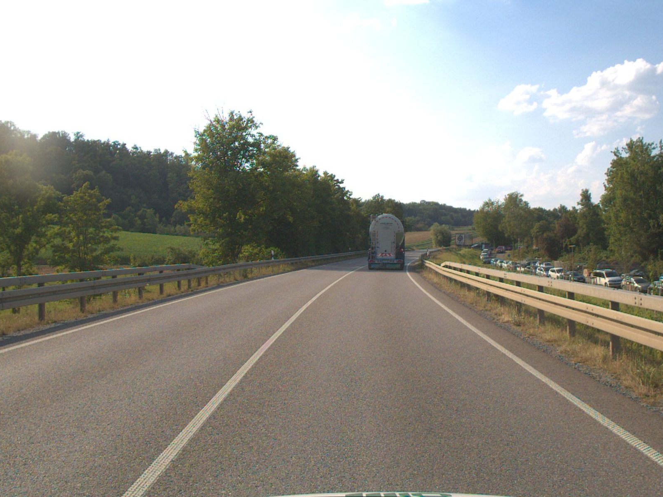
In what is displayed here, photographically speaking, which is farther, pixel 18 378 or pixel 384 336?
pixel 384 336

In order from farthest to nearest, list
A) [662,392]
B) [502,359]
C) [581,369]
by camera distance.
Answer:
[502,359] > [581,369] > [662,392]

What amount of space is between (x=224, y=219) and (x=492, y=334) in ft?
148

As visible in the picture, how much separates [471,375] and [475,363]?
831 millimetres

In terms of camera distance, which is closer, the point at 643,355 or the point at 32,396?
the point at 32,396

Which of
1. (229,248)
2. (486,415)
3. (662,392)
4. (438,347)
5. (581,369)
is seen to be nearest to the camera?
(486,415)

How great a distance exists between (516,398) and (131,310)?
36.0 ft

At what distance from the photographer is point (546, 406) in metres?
6.34

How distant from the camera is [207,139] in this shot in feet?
184

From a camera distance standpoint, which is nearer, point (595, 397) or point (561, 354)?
point (595, 397)

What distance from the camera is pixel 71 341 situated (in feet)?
34.4

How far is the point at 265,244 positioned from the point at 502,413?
5654cm

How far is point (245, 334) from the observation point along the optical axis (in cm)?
1141

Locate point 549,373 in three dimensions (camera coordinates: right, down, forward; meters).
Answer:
(2.64, 1.44, 7.99)

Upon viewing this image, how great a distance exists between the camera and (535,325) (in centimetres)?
1262

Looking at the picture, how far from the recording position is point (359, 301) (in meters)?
18.6

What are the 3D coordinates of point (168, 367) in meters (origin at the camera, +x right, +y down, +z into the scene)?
(-1.97, 1.38, 8.25)

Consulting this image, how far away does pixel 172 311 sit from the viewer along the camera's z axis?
50.8 ft

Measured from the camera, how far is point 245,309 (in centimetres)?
1610

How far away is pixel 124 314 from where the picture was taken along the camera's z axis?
47.6ft

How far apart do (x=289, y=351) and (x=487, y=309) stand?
8.26 m

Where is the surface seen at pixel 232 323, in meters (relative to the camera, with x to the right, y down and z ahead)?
(-1.90, 1.37, 12.92)

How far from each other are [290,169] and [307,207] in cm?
405
